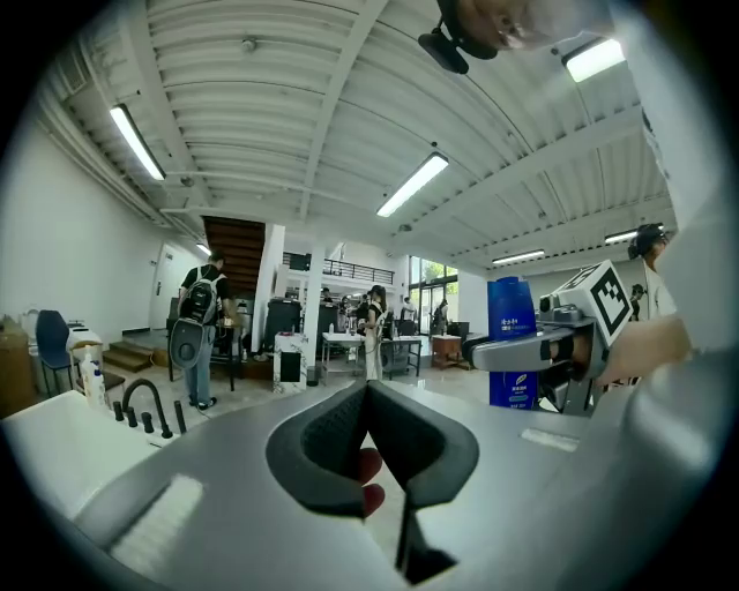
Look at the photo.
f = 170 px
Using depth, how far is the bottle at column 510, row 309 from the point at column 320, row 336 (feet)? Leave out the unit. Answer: 10.3
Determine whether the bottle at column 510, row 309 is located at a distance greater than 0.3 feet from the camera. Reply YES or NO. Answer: YES
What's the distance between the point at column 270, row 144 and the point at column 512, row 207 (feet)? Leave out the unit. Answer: 10.8
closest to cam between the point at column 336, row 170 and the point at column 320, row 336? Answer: point at column 336, row 170
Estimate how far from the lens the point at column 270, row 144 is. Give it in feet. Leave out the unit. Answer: 4.5
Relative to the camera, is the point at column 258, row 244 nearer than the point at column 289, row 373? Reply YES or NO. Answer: NO
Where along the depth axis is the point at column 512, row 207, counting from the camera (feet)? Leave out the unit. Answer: 6.7
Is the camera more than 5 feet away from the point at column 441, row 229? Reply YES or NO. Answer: YES
